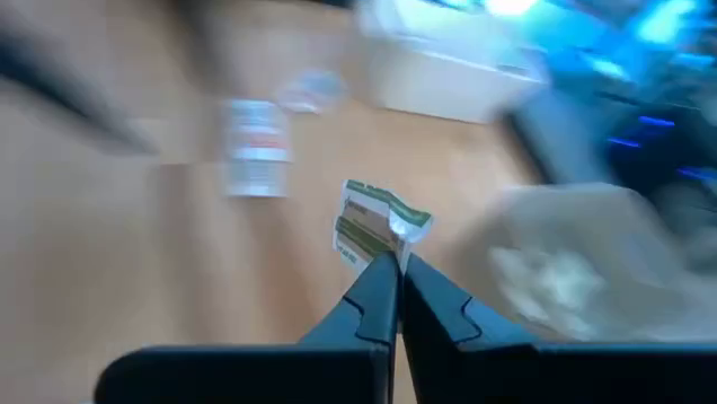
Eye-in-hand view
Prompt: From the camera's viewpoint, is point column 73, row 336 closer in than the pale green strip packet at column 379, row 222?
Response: No.

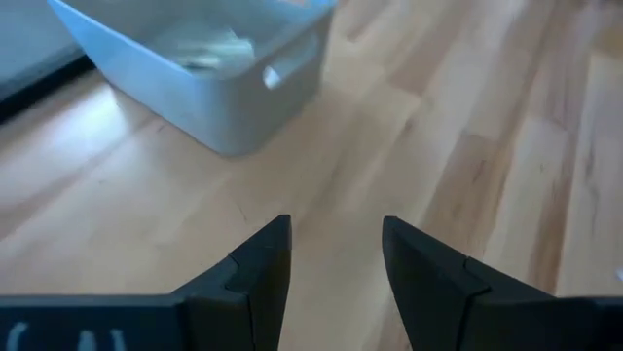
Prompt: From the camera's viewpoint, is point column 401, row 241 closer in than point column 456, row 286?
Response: No.

